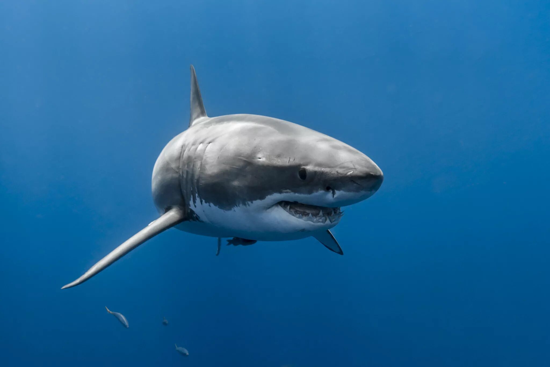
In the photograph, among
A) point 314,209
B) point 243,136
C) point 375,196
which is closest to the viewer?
point 314,209

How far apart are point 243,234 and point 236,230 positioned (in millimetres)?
88

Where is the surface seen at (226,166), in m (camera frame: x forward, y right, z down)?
(2.27, -0.36, -0.12)

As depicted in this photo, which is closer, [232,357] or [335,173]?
[335,173]

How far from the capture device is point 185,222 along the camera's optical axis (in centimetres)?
323

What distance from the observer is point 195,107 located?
14.5ft

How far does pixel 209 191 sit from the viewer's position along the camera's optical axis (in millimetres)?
2432

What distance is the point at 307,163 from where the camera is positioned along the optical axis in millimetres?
1834

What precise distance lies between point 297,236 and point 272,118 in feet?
3.38

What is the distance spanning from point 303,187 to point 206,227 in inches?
59.3

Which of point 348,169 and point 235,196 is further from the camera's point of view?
point 235,196

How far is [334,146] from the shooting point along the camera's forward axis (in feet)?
6.29

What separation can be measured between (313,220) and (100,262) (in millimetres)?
1665

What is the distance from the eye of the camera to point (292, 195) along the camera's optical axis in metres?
1.91

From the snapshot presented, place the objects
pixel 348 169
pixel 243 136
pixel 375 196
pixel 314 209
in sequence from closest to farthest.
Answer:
pixel 348 169
pixel 314 209
pixel 243 136
pixel 375 196

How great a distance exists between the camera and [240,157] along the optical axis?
2.20 metres

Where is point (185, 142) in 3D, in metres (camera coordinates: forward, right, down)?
(3.14, -0.93, -0.42)

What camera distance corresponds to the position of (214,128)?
9.63ft

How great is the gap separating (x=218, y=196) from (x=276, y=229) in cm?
54

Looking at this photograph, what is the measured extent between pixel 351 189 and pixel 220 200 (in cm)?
111

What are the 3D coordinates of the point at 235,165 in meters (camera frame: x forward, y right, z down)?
(2.21, -0.29, -0.13)

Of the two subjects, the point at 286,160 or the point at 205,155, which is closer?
the point at 286,160

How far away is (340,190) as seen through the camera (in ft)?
5.56
